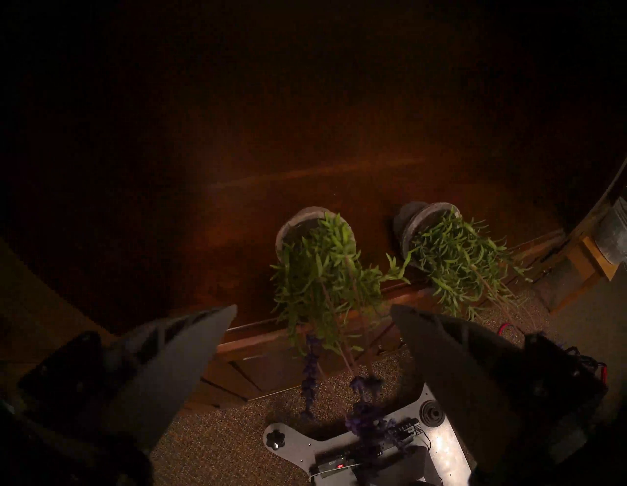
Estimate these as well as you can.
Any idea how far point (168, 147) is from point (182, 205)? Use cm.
The distance is about 9.8 centimetres.
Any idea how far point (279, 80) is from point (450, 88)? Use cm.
The distance is about 33.8 centimetres.
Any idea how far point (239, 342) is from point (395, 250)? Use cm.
The distance is about 26.1 centimetres.
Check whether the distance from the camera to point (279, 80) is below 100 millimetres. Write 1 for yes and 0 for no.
0
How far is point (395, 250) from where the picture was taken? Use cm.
About 37.1 centimetres from the camera.
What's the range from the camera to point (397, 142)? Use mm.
Roughly 492 millimetres.
